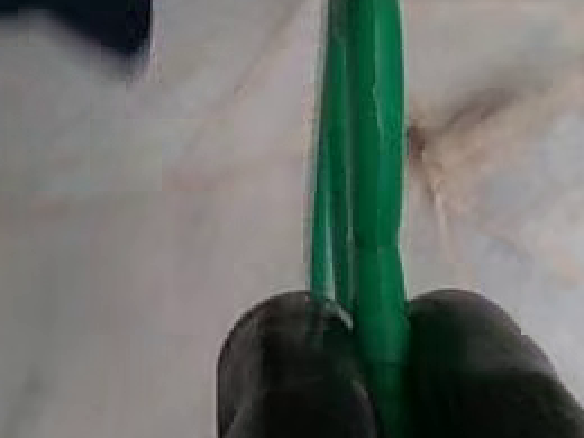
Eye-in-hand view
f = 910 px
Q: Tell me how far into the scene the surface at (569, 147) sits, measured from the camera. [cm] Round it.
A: 64
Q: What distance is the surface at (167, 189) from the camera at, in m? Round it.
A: 0.64
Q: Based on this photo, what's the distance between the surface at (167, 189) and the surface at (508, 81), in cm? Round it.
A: 25
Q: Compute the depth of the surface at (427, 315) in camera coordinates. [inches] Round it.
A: 3
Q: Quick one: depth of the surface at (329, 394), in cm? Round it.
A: 7
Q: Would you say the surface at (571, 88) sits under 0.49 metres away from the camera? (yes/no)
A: No
